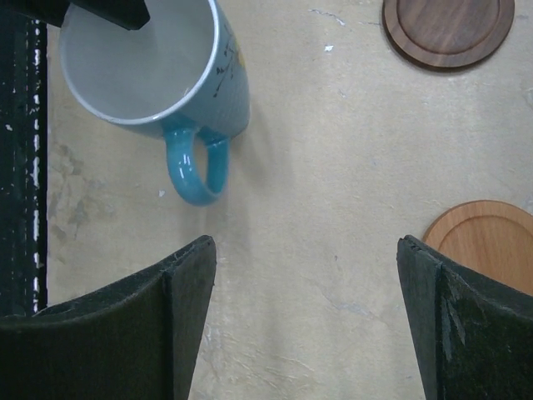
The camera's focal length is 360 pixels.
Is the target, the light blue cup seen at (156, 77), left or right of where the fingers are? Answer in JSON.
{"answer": "left"}
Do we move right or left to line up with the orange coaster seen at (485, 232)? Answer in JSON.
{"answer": "right"}
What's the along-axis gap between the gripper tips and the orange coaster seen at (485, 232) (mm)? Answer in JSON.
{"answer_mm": 52}
